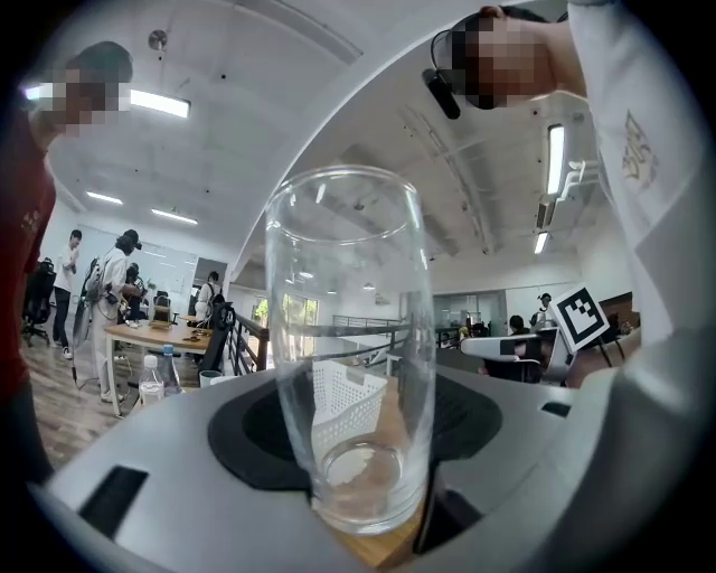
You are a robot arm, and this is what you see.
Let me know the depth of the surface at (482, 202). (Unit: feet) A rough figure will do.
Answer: 9 ft.
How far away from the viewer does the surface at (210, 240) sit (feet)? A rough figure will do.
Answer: 13 ft.
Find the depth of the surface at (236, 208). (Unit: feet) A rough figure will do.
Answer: 12 ft.
